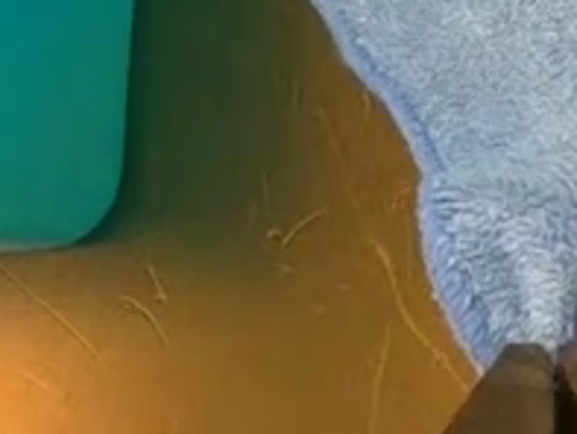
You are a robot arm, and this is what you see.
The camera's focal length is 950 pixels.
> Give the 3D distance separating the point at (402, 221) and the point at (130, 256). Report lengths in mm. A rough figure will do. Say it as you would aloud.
Seventy-nine millimetres.
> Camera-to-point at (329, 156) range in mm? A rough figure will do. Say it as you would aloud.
Two hundred twenty millimetres.
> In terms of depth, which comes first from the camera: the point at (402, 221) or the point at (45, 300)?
The point at (402, 221).
